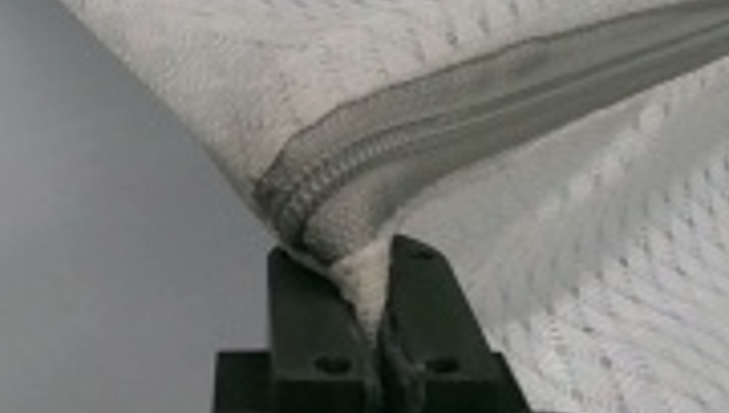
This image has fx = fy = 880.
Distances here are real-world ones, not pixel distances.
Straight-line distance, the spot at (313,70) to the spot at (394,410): four centimetres.
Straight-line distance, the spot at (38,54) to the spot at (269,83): twelve centimetres.
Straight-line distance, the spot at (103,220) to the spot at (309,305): nine centimetres.
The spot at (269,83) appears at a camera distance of ten centimetres.
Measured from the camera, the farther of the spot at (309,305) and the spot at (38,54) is the spot at (38,54).
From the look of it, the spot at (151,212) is eighteen centimetres from the camera.
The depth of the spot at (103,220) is seventeen centimetres.
